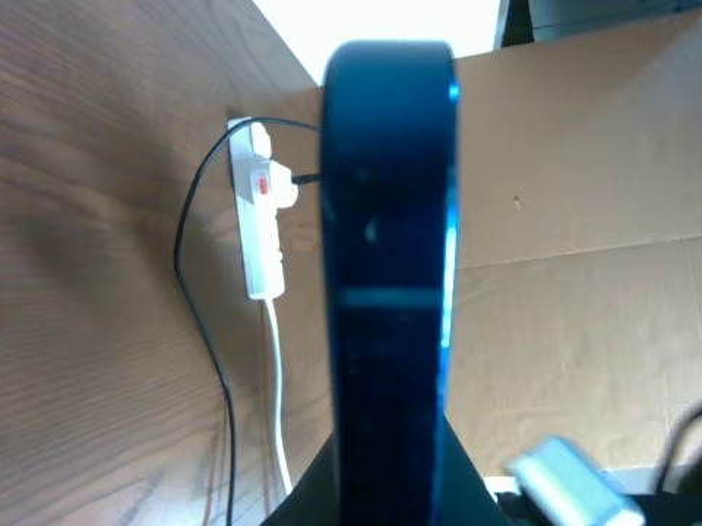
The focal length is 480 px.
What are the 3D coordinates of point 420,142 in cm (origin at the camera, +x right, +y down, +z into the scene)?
(0.7, -1.1, 4.4)

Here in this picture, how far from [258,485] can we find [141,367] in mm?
227

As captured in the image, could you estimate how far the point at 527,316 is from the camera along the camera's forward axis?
0.872 metres

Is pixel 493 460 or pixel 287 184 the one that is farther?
pixel 493 460

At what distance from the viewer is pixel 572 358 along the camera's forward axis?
2.791 feet

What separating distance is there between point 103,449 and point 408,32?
2.416ft

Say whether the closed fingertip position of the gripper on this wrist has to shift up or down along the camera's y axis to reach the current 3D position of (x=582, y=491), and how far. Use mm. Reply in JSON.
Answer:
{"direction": "down", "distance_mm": 45}

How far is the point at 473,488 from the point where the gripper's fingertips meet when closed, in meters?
0.034

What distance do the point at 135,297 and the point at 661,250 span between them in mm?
840

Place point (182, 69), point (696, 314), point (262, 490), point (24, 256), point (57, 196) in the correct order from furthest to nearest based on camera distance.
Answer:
point (696, 314) → point (262, 490) → point (182, 69) → point (57, 196) → point (24, 256)

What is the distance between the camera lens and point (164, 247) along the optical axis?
1.347 feet

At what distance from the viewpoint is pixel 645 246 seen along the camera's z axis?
0.808m

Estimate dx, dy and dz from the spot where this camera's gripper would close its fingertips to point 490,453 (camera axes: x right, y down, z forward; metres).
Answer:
(0.262, 0.335, 0.798)

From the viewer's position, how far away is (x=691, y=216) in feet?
2.572

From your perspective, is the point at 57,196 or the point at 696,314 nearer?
the point at 57,196

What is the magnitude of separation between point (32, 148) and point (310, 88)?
2.277ft

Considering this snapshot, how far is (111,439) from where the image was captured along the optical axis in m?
0.326

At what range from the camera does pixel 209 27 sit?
545mm

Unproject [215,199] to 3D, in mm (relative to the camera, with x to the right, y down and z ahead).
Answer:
(-138, -66, 508)

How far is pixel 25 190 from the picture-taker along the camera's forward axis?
0.288 meters

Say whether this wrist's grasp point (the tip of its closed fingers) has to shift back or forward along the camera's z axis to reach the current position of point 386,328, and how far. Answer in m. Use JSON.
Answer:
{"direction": "back", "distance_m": 0.045}

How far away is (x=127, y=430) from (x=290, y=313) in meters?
0.344

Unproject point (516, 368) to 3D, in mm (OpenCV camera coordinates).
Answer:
(317, 202, 879)

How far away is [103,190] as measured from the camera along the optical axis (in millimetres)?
349

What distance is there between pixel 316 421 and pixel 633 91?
0.793m

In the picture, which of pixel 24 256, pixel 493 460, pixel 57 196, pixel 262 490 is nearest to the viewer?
pixel 24 256

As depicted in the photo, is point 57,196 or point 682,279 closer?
point 57,196
